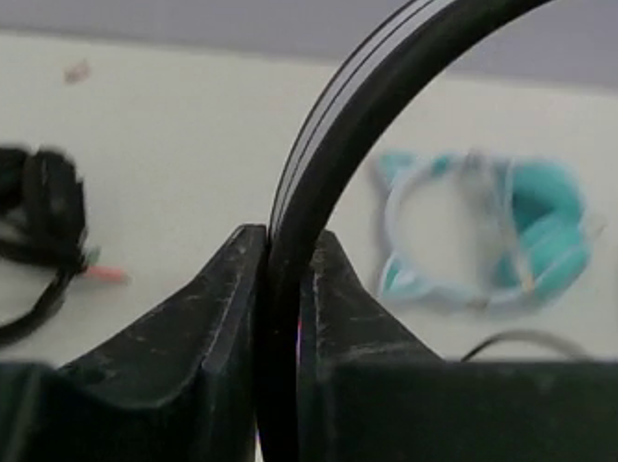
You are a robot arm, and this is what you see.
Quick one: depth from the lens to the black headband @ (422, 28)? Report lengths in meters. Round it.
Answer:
I'd say 0.11 m.
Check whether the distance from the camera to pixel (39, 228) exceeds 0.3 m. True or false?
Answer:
True
